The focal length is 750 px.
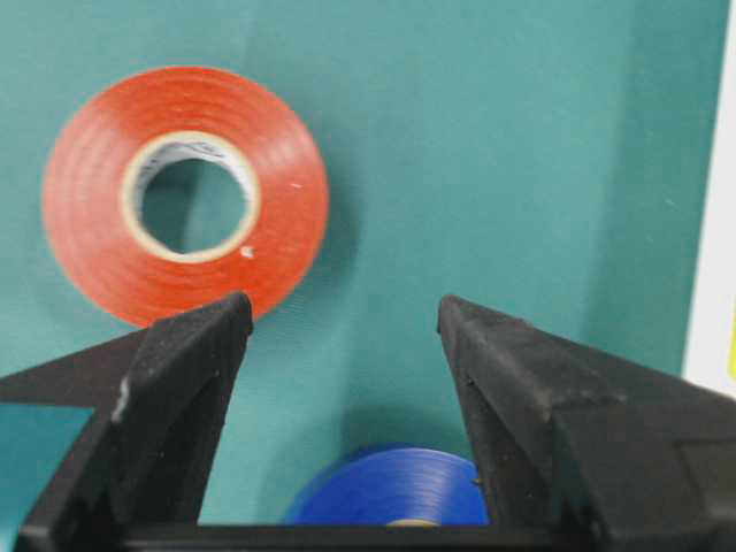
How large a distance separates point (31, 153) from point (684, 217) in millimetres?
203

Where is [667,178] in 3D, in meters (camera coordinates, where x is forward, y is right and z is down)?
(0.246, 0.100, -0.036)

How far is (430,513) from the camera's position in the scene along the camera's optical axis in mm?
204

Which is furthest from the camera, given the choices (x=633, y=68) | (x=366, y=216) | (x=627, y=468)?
(x=633, y=68)

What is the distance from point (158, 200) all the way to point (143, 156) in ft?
0.06

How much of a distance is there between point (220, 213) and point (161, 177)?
0.02 metres

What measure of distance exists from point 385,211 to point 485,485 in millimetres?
120

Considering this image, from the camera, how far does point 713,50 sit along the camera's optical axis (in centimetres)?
25.5

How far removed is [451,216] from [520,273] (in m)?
0.03

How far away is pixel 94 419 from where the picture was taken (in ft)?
0.28

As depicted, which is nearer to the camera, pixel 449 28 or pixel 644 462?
pixel 644 462

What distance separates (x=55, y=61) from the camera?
0.713 feet

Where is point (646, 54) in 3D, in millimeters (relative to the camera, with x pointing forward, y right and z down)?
(251, 95, -78)

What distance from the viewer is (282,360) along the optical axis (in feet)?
0.72

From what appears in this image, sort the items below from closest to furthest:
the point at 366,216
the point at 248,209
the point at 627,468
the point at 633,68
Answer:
the point at 627,468 → the point at 248,209 → the point at 366,216 → the point at 633,68

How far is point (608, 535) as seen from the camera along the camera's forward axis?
0.08 metres

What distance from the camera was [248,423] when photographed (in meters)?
0.21

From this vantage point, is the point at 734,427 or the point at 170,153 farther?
the point at 170,153

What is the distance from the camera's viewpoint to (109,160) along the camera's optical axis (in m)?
0.20

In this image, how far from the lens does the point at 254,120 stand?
8.15 inches

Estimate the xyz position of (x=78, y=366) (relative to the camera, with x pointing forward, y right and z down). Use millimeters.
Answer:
(102, -39, 11)

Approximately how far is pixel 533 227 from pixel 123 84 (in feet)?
0.42

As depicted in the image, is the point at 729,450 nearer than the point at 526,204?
Yes
